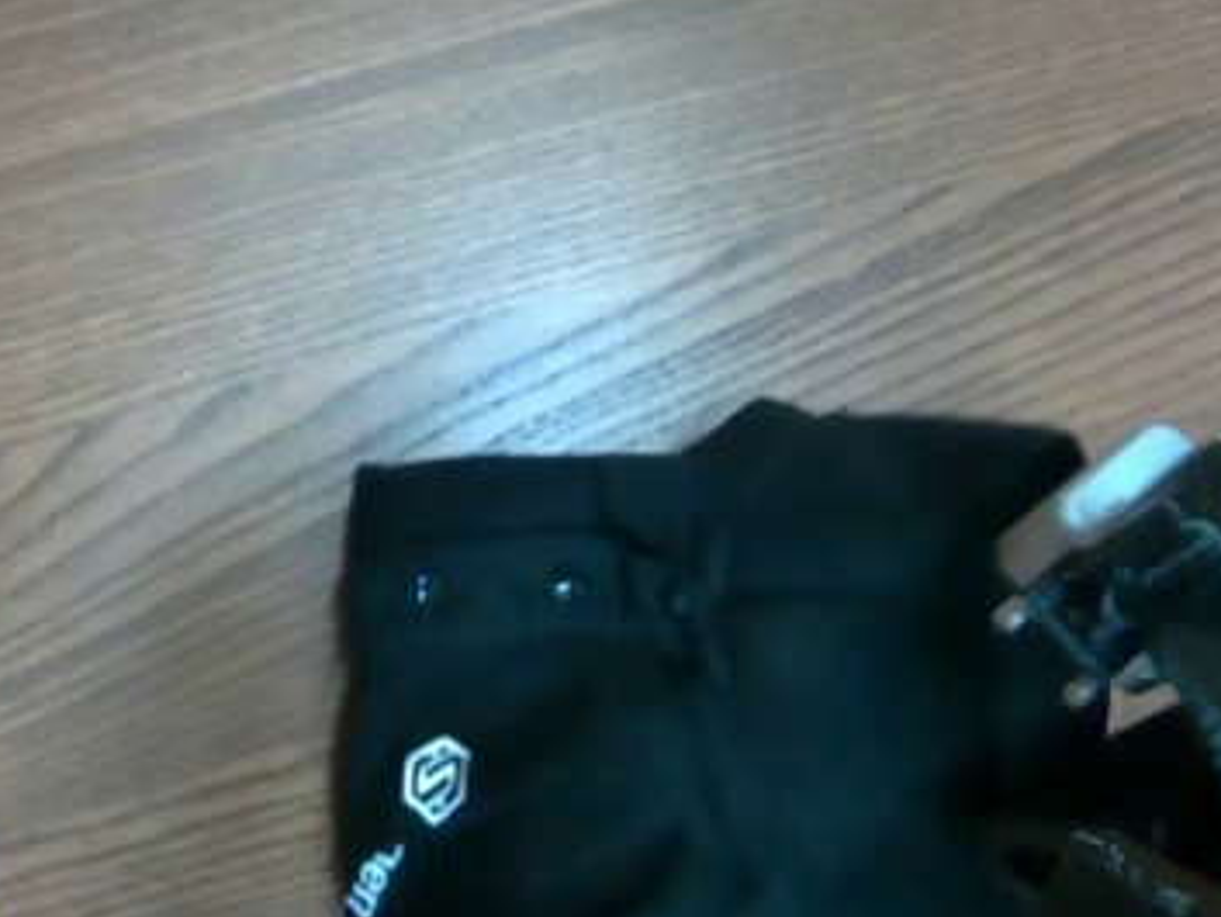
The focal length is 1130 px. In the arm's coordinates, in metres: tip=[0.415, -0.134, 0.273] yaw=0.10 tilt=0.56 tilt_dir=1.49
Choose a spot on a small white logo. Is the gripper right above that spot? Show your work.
Small white logo: at (434, 776)
Where the gripper would land: (427, 664)
Offset right in the picture ≈ 0.002 m
Offset up in the picture ≈ -0.029 m
Picture right, in the arm's axes = (cos(yaw), sin(yaw)) = (cos(0.10), sin(0.10)) = (0.995, 0.100)
Picture up, in the arm's axes = (-sin(yaw), cos(yaw)) = (-0.100, 0.995)
Move = offset right × picture right + offset up × picture up = 0.002 × (0.995, 0.100) + (-0.029) × (-0.100, 0.995) = (0.005, -0.029) m
Target = tip + move = (0.415, -0.134) + (0.005, -0.029) = (0.420, -0.163) m
Distance to move = √(0.005² + (-0.029)²) = 0.029 m
Lined up (within 0.02 m)? 0.029 ≥ 0.02, so no
